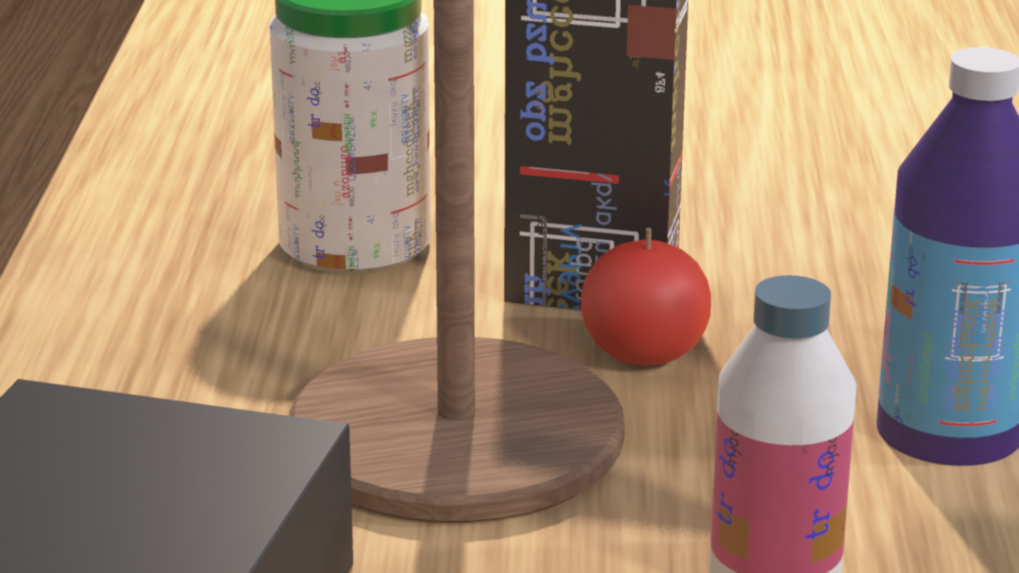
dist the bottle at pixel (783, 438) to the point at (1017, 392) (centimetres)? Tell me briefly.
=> Best guess: 18.3 centimeters.
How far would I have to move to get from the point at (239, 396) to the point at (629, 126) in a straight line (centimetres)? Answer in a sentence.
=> I get 23.1 centimeters.
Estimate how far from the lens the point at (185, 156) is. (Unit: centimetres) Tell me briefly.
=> About 139.1 centimeters from the camera.
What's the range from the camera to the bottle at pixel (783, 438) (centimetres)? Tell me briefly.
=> About 93.3 centimeters.
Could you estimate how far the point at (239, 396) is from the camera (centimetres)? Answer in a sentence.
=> I'd say 113.0 centimeters.
